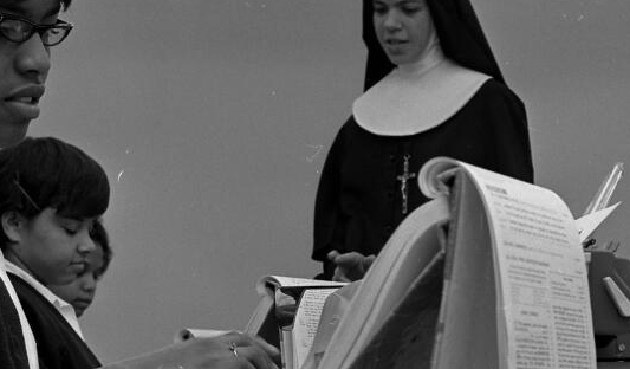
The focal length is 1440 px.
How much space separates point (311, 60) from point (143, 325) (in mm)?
1324

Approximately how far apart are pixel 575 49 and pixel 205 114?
165 cm

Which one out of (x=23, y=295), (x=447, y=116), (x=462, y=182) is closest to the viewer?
(x=462, y=182)

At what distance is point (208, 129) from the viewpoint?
19.8ft

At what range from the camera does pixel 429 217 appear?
1.23 meters

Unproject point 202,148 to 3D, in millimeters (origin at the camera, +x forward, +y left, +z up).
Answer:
(6012, 460, 148)

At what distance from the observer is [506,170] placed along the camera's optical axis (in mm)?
3419

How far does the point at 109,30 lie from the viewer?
6.00 m

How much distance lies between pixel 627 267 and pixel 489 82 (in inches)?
72.3

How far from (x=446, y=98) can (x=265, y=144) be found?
9.00ft

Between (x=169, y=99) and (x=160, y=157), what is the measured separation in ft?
0.83

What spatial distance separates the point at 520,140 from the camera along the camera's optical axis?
339 centimetres

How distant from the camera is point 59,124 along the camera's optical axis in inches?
233

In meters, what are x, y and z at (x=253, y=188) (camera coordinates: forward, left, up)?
(6.02, 0.25, -0.02)

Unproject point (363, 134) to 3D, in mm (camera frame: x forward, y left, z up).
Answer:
(3485, -117, 121)

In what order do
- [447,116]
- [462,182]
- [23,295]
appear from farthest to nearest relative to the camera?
[447,116]
[23,295]
[462,182]

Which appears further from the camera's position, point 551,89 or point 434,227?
point 551,89

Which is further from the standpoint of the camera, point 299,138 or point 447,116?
point 299,138

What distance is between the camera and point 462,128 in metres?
3.33

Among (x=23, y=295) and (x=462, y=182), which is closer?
(x=462, y=182)

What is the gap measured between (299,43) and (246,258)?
37.5 inches

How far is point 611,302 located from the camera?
1.52 metres

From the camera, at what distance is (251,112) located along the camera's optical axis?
20.0ft
